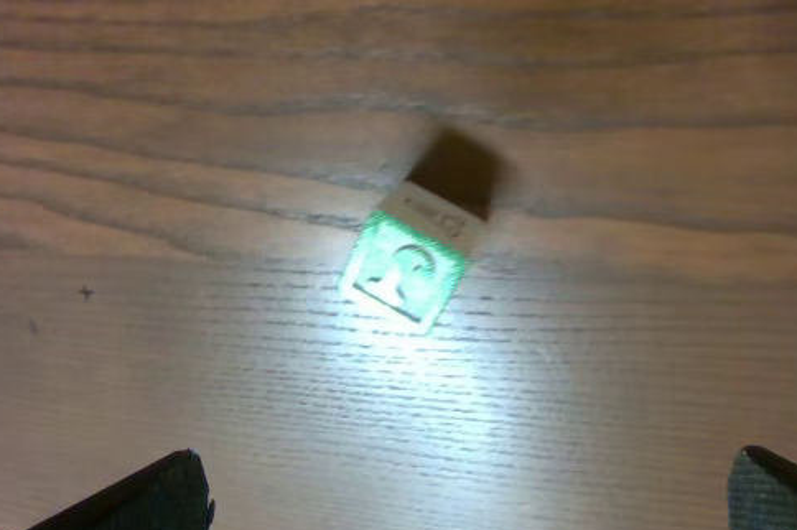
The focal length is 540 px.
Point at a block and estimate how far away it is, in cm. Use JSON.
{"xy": [415, 247], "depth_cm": 14.3}
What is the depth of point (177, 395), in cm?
22.9
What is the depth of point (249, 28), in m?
0.16
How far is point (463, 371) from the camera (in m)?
0.20
